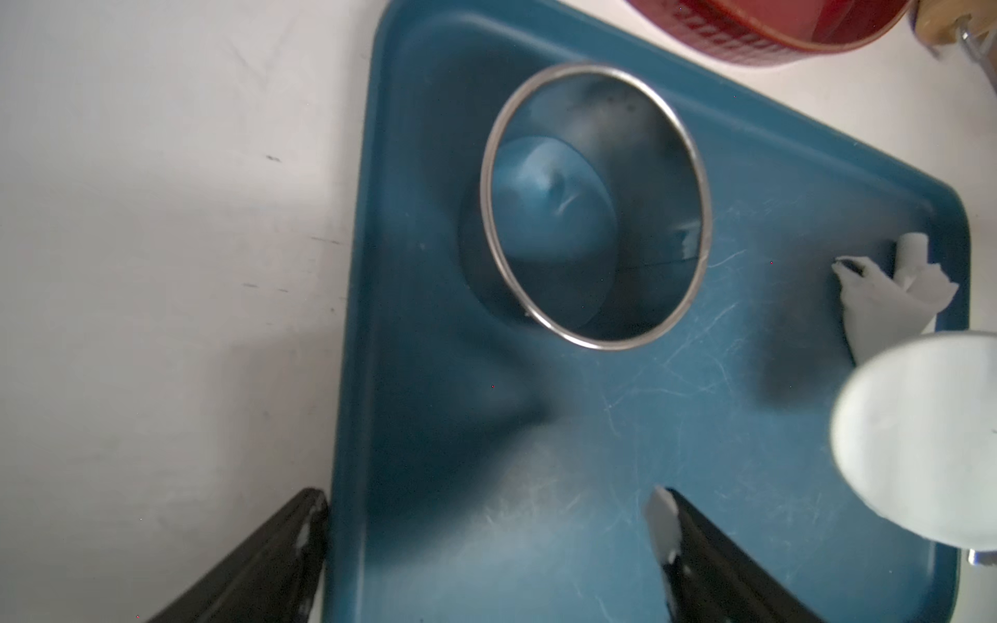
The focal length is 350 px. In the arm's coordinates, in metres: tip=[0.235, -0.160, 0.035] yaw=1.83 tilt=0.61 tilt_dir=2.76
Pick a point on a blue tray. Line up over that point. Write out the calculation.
Blue tray: at (510, 439)
Spot straight below the gripper: (466, 467)
Error right in the picture ≈ 0.016 m
Error up in the picture ≈ 0.006 m
Picture right, in the arm's axes = (cos(yaw), sin(yaw)) = (cos(1.83), sin(1.83)) = (-0.256, 0.967)
Picture up, in the arm's axes = (-sin(yaw), cos(yaw)) = (-0.967, -0.256)
Move = error right × picture right + error up × picture up = 0.016 × (-0.256, 0.967) + 0.006 × (-0.967, -0.256) = (-0.010, 0.014) m
Target = tip + move = (0.235, -0.160) + (-0.010, 0.014) = (0.225, -0.146) m
Distance to move = √((-0.010)² + 0.014²) = 0.017 m
Lined up to begin with (within 0.02 m)? 0.017 < 0.02, so yes
